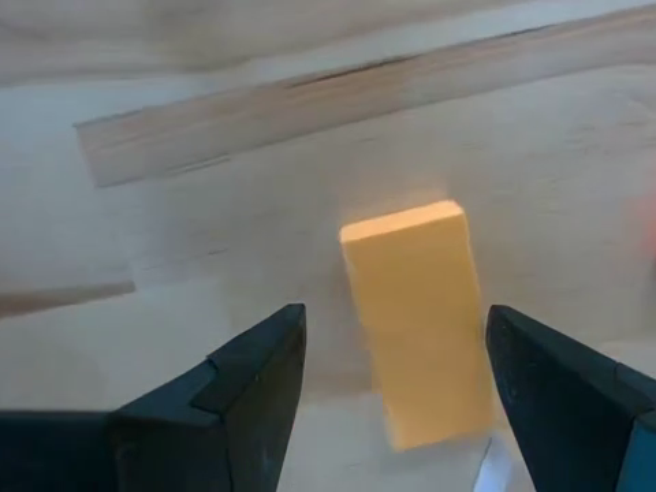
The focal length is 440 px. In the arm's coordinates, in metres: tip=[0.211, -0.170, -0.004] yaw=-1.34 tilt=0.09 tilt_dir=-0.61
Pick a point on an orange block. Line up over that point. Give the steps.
Orange block: pixel (418, 321)
Going straight down, the gripper lands at: (403, 322)
Offset right in the image ≈ 0.004 m
Offset up in the image ≈ 0.000 m
Image right, in the arm's axes = (cos(yaw), sin(yaw)) = (cos(-1.34), sin(-1.34)) = (0.229, -0.973)
Image up, in the arm's axes = (-sin(yaw), cos(yaw)) = (0.973, 0.229)
Move = offset right * image right + offset up * image up = 0.004 * (0.229, -0.973) + 0.000 * (0.973, 0.229) = (0.001, -0.004) m
Goal = tip + move = (0.211, -0.170) + (0.001, -0.004) = (0.212, -0.174) m
Length of the move = sqrt(0.001^2 + (-0.004)^2) = 0.004 m
Lined up before moving (within 0.02 m)? 0.004 < 0.02, so yes
